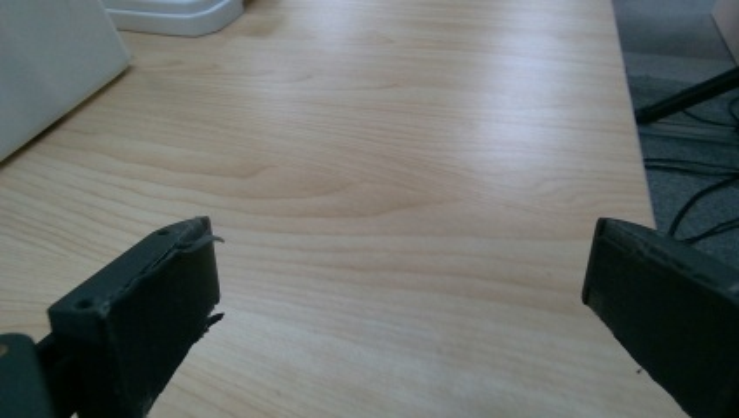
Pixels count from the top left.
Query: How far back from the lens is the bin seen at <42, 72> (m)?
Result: 0.244
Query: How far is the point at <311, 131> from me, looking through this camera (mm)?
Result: 238
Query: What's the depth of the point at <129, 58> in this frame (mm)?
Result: 301
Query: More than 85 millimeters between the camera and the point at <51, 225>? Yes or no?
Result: Yes.
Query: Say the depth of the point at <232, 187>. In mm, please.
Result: 211
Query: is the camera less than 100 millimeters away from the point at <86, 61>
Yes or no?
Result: No.
